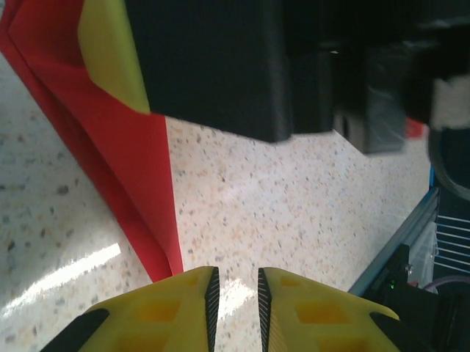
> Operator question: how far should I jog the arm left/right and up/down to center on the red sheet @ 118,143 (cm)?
Go 4.7 cm left and 3.4 cm up.
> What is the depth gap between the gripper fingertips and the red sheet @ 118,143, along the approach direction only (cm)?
That'd be 3.6 cm.
